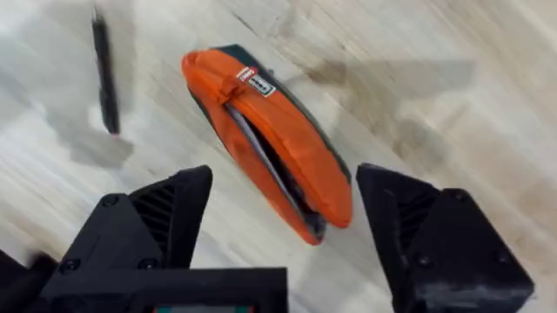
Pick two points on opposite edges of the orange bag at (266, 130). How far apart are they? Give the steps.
Real span ≈ 21.8 cm
Endpoints: (203, 50), (344, 227)
Span in the image = √((344 − 203)² + (227 − 50)²) = 226 px
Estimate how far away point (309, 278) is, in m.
0.41
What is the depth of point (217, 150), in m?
0.38
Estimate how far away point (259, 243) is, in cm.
40.3
